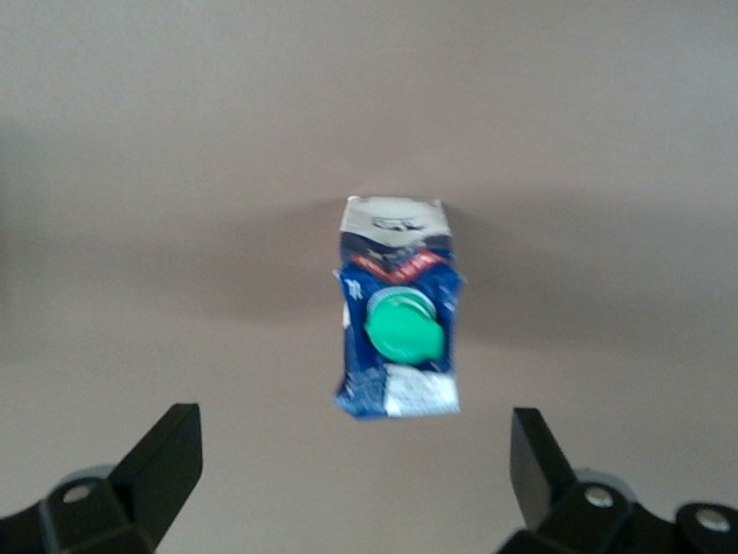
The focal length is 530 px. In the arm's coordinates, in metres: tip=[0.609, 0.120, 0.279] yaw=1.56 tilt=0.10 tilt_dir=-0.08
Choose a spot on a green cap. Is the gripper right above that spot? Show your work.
Green cap: at (403, 329)
Where the gripper would land: (372, 314)
Error right in the picture ~ 0.014 m
Error up in the picture ~ -0.007 m
Picture right, in the arm's axes = (cos(yaw), sin(yaw)) = (cos(1.56), sin(1.56)) = (0.011, 1.000)
Picture up, in the arm's axes = (-sin(yaw), cos(yaw)) = (-1.000, 0.011)
Move = error right * picture right + error up * picture up = 0.014 * (0.011, 1.000) + (-0.007) * (-1.000, 0.011) = (0.007, 0.014) m
Goal = tip + move = (0.609, 0.120) + (0.007, 0.014) = (0.616, 0.134) m
Length of the move = sqrt(0.007**2 + 0.014**2) = 0.016 m
Lined up (within 0.02 m)? 0.016 < 0.02, so yes
